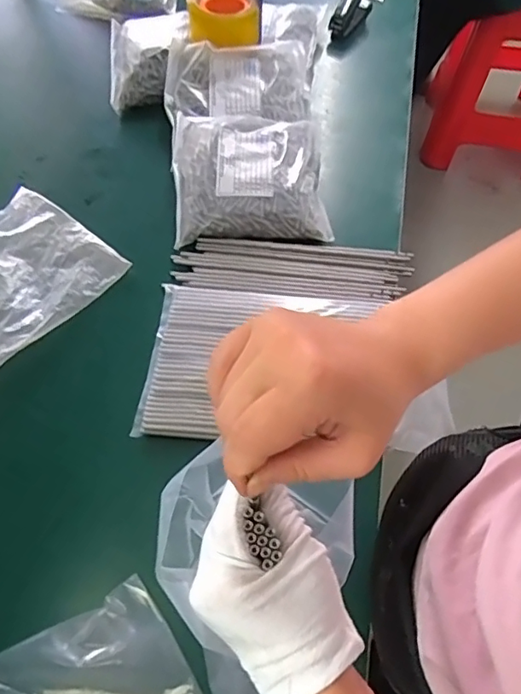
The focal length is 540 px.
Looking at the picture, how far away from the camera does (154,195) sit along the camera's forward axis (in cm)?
71.0

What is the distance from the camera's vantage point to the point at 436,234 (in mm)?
1641

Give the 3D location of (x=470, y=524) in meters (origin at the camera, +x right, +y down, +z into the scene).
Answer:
(0.152, 0.129, 0.381)

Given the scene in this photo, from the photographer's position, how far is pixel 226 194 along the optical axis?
659mm

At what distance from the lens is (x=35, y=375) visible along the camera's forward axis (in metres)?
0.583

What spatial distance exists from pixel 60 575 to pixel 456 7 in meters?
1.471

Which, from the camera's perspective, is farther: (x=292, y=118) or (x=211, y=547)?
(x=292, y=118)

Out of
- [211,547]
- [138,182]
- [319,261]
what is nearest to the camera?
[211,547]

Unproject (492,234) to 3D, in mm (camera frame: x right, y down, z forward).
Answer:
(694, -337, 1617)

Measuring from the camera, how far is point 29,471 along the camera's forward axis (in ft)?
1.766

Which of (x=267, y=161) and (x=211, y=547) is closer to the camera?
(x=211, y=547)

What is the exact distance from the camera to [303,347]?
0.763 ft

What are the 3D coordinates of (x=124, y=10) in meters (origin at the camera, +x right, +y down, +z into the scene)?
(-0.210, -0.519, 0.882)

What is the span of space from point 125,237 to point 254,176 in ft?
0.570

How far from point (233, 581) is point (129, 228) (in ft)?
1.724

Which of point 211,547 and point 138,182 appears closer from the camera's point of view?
point 211,547

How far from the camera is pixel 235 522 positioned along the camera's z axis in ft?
0.890

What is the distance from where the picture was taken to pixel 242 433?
0.230 meters

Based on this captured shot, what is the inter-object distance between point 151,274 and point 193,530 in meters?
0.382

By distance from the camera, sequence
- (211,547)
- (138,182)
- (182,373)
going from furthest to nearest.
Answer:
(138,182)
(182,373)
(211,547)

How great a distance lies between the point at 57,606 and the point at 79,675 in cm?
6.1

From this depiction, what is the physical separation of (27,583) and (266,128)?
1.929 ft

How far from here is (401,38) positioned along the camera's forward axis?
2.848 feet
